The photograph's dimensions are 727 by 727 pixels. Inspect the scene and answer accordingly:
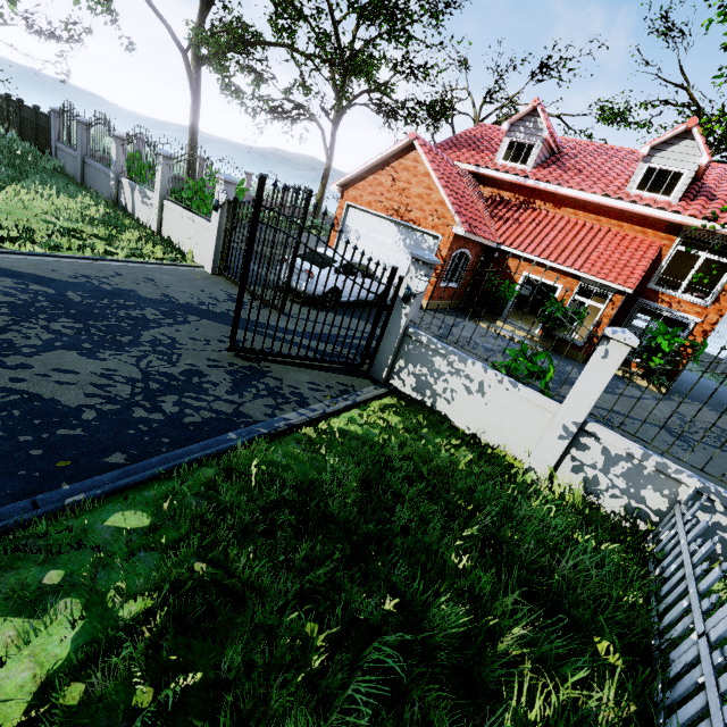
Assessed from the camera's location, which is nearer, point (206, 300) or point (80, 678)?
point (80, 678)

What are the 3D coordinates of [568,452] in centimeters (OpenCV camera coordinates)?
(317, 138, 562)

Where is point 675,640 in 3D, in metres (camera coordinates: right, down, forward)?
(2.81, 2.49, 3.27)

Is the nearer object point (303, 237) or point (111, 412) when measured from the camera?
point (111, 412)

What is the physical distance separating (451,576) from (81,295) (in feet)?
24.7

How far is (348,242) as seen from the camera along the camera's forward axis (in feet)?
20.1

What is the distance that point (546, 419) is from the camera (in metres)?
5.73

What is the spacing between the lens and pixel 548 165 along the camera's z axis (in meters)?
17.7

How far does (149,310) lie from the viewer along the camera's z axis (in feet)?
22.8

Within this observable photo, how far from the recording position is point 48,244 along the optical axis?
8.32m

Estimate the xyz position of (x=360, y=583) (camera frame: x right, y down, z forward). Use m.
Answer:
(-0.03, 1.98, 3.27)

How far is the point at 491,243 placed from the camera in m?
15.7

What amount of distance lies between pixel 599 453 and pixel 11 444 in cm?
713

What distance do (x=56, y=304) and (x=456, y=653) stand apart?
24.4ft

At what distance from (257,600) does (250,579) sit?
0.16m

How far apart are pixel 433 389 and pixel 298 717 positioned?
5243 mm

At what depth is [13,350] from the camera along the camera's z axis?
470 cm

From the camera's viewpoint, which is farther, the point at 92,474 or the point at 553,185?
the point at 553,185

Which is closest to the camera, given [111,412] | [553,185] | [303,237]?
[111,412]

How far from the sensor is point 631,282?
45.3ft

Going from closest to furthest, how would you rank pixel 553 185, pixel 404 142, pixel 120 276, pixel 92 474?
pixel 92 474
pixel 120 276
pixel 404 142
pixel 553 185

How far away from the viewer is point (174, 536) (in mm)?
3180

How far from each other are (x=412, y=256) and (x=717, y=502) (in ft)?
18.2
